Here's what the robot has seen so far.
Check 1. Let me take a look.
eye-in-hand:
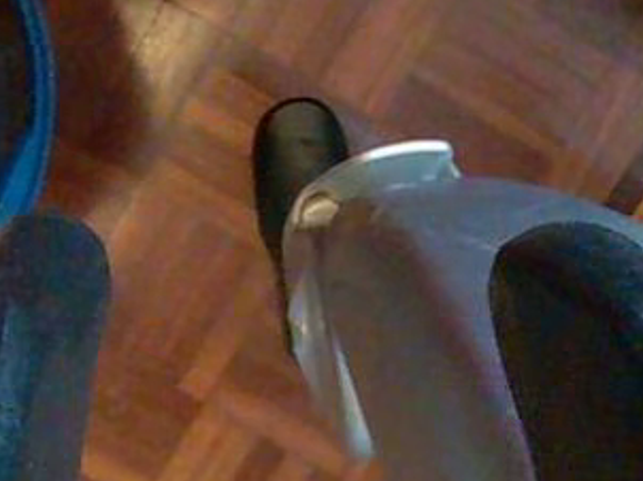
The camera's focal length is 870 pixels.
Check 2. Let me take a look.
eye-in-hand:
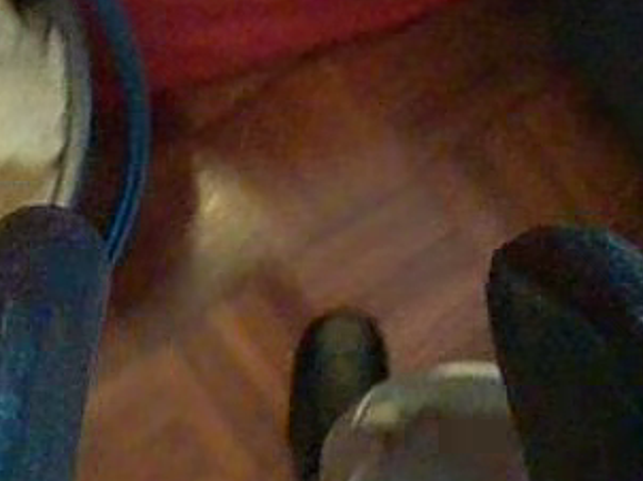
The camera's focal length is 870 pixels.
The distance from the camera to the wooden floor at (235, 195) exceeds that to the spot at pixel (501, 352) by 21.0in.
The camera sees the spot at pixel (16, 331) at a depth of 2.7in.
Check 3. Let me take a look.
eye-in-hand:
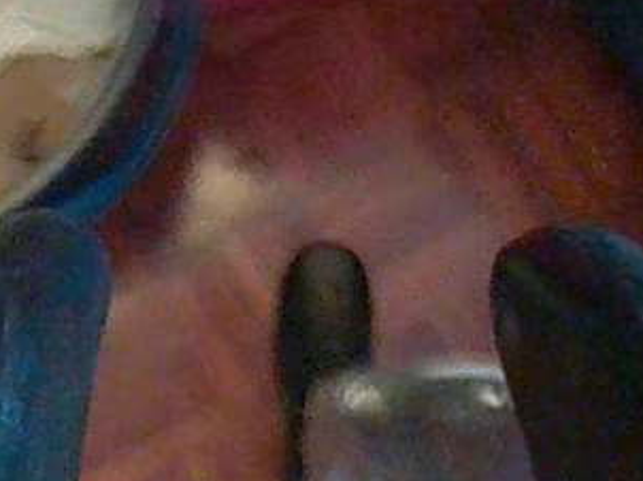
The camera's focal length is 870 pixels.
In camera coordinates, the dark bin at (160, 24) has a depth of 15.2in.
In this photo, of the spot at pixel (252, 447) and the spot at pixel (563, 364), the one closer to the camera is the spot at pixel (563, 364).
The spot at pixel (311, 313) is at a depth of 23.3in.
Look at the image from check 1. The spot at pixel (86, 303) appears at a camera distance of 3.3in.
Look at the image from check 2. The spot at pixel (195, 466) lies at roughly 24.9in from the camera.
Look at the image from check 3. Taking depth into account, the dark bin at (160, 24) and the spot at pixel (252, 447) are 13.1in apart.
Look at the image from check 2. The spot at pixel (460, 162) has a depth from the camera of 25.9in.
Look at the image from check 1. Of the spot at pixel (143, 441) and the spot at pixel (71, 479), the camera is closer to the spot at pixel (71, 479).
